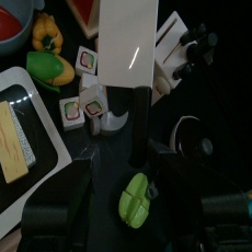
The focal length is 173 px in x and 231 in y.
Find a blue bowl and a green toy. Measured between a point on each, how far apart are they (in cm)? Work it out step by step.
Blue bowl: pixel (3, 18), depth ≈ 29.4 cm
Green toy: pixel (136, 198), depth ≈ 31.9 cm
Offset in the image plane ≈ 33.5 cm
Depth offset = 31.9 − 29.4 = 2.5 cm
Distance = √(offset in the image plane² + depth offset²) = √(33.5² + 2.5²) = 33.6 cm
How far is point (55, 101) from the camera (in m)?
0.339
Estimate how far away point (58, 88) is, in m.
0.345
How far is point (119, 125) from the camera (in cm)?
36.0
